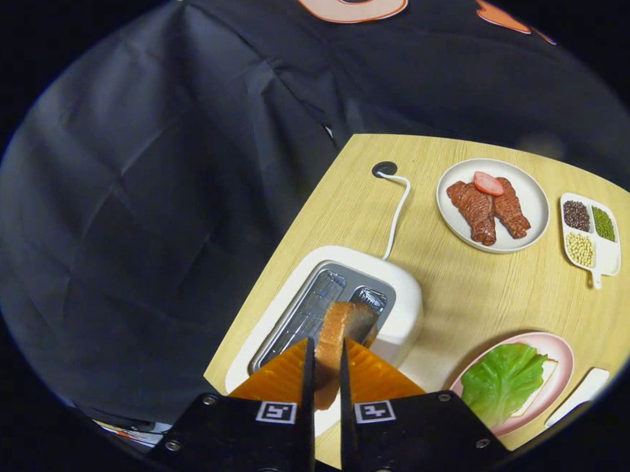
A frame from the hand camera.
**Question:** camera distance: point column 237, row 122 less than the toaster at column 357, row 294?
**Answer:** No

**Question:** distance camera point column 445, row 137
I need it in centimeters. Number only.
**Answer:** 59.0

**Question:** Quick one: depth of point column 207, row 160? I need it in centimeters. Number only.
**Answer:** 67.5

